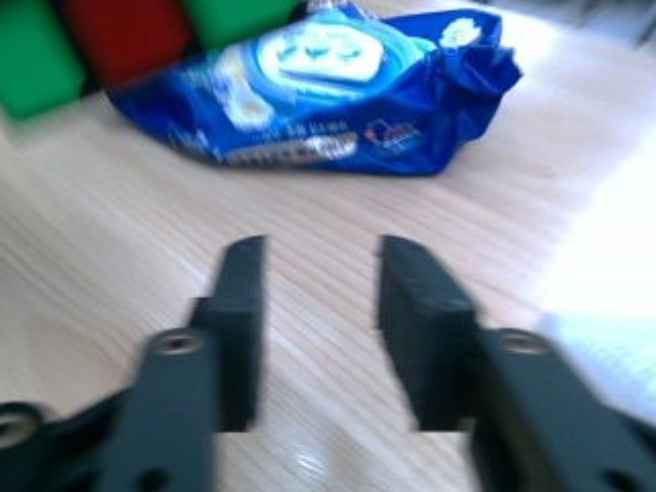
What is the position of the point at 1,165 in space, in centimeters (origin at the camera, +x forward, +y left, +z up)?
(19.7, 15.6, 3.9)

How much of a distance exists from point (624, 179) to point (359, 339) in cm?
18.1

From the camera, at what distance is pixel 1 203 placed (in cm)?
17.8

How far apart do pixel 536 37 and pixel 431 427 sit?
15.93 inches

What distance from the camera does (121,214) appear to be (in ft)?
0.600

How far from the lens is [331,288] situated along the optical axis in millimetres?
168

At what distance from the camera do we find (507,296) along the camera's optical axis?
0.579 feet

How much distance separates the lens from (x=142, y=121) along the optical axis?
221 mm

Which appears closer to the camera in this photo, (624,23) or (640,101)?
(640,101)

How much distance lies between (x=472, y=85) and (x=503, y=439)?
17.3 cm

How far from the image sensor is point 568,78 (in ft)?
1.093

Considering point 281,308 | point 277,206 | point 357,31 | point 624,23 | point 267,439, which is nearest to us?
point 267,439

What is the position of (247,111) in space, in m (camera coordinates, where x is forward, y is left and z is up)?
(0.228, 0.042, 0.069)

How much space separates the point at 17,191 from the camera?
0.606 feet

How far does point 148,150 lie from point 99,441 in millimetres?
185

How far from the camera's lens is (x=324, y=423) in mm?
131

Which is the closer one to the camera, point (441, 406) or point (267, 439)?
point (441, 406)
